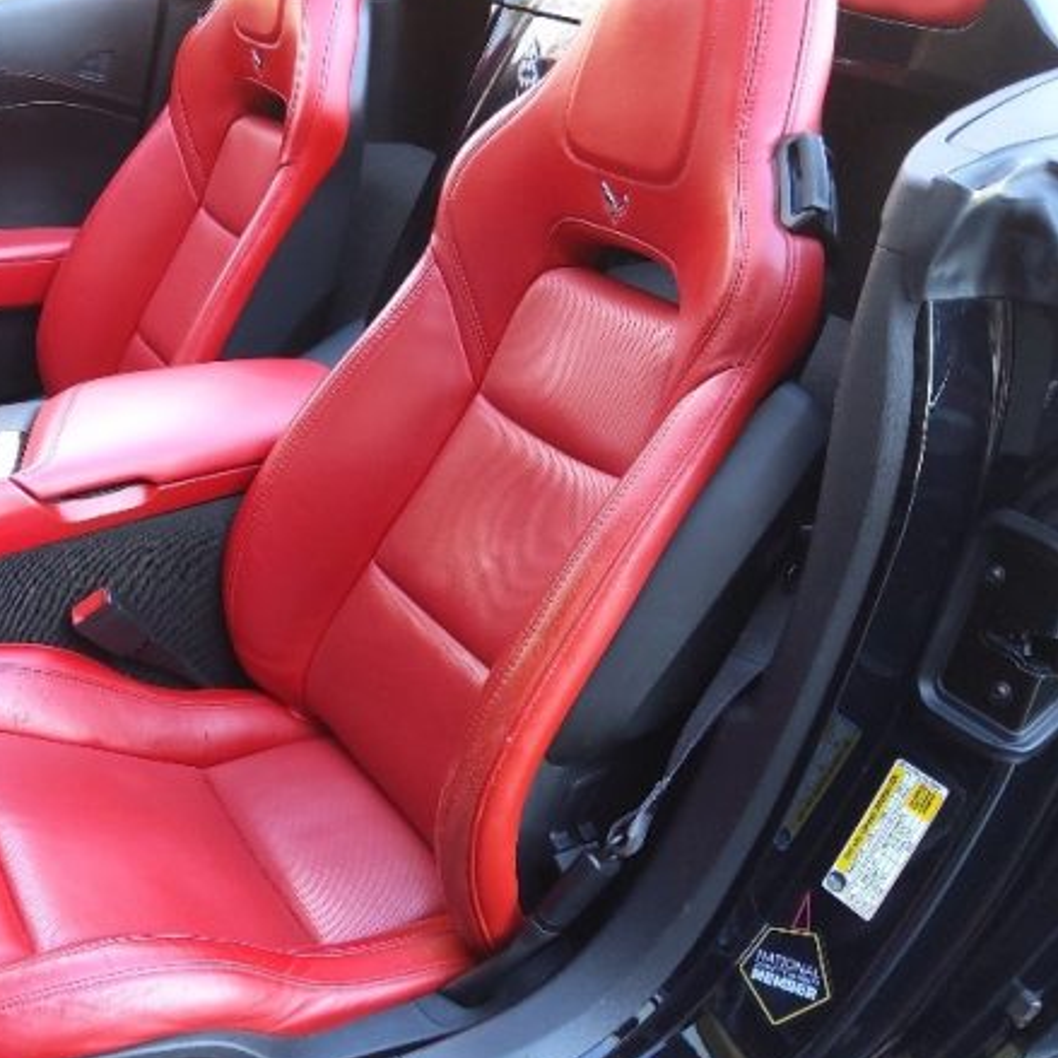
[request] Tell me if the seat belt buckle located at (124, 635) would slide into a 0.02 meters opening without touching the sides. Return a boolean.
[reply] false
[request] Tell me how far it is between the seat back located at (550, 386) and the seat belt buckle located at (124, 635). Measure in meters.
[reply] 0.51 meters
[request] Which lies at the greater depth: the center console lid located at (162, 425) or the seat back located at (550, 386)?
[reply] the center console lid
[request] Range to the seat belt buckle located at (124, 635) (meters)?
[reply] 1.99 meters
